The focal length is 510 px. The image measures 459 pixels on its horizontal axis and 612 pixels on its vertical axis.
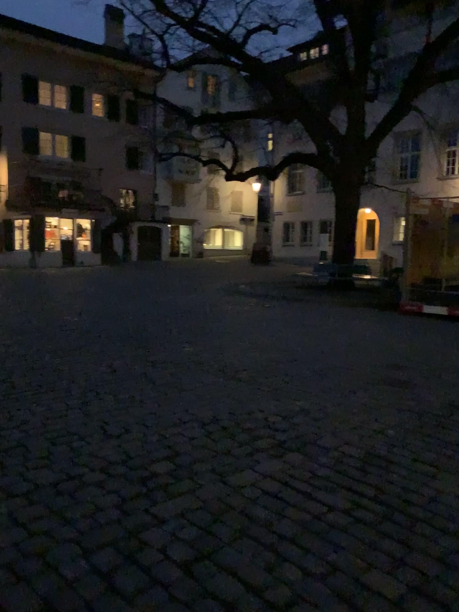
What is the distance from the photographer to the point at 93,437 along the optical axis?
3.41 meters

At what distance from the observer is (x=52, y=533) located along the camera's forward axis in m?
2.33

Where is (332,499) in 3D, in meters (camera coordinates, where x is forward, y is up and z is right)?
(2.69, -1.07, 0.55)

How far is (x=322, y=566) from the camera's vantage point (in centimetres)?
213

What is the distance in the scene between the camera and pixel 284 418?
3889 millimetres

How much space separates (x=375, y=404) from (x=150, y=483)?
224 centimetres

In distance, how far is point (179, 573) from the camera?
207cm

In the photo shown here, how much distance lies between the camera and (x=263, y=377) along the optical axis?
4.96 metres

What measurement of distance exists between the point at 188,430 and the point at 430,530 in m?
1.72

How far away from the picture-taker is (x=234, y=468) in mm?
3027

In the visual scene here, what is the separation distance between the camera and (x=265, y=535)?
2.35 meters

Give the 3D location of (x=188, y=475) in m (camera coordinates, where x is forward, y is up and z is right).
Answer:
(2.92, -1.02, -0.23)

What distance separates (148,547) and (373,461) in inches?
61.9

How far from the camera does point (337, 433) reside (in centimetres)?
363

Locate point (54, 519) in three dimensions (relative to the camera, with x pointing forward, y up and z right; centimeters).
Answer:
(244, -106, -84)
